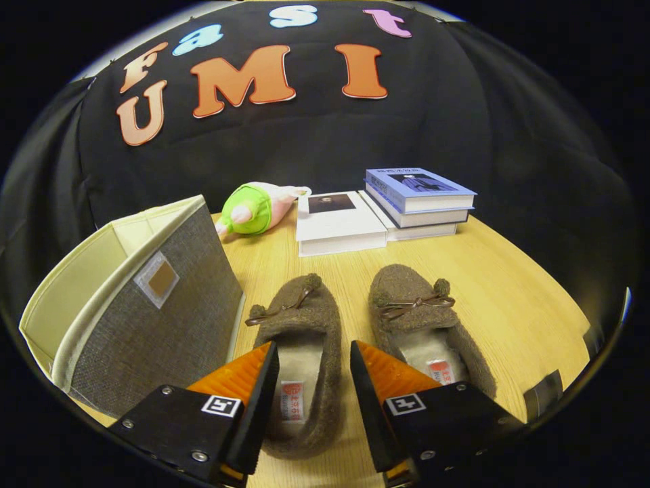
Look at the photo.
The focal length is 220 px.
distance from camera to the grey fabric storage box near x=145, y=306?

0.092 metres

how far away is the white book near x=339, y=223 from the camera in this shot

0.413 metres

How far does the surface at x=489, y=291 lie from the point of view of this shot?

0.246 metres

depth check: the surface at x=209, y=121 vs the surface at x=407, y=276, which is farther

The surface at x=209, y=121

